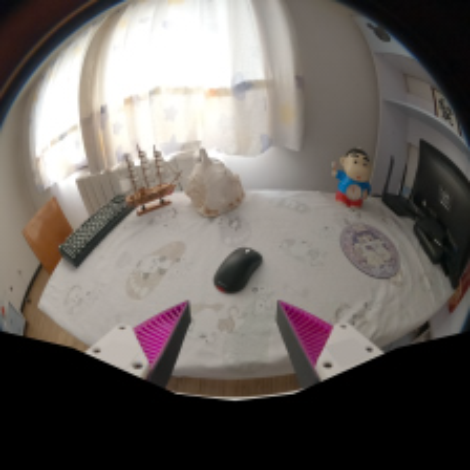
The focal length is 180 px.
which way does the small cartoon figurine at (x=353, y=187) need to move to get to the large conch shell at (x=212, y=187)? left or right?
Left
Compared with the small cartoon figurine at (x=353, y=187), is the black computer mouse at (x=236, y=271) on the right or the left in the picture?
Left
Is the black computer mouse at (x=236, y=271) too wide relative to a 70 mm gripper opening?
No
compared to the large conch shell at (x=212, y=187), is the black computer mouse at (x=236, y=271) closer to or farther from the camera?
Closer
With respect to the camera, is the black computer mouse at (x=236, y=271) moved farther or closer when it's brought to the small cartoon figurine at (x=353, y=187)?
Farther
